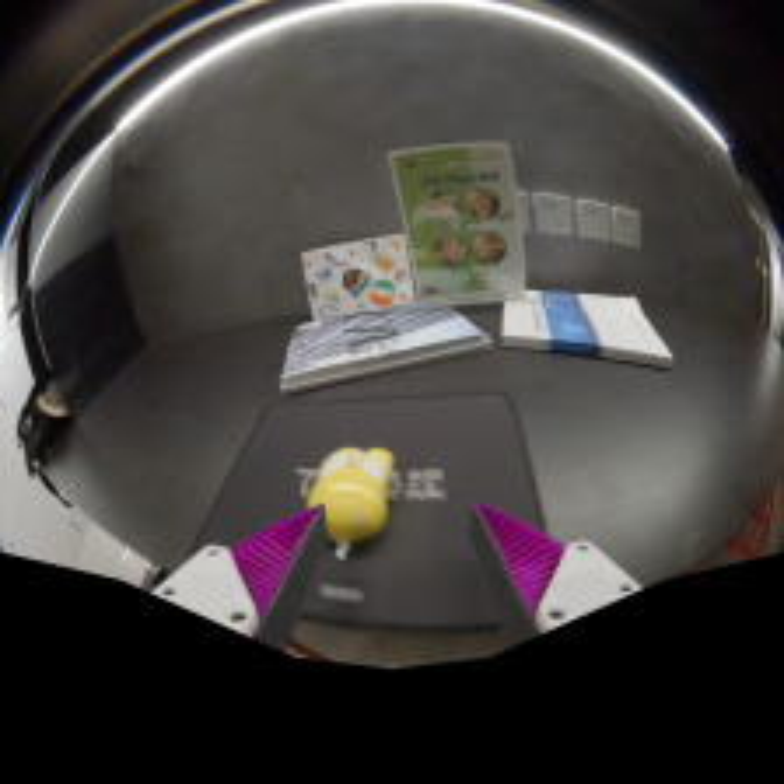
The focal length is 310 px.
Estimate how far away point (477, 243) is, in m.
0.49
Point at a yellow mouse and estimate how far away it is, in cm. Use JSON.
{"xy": [351, 484], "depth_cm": 21.0}
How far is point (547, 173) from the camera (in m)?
0.44
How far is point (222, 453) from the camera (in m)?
0.32
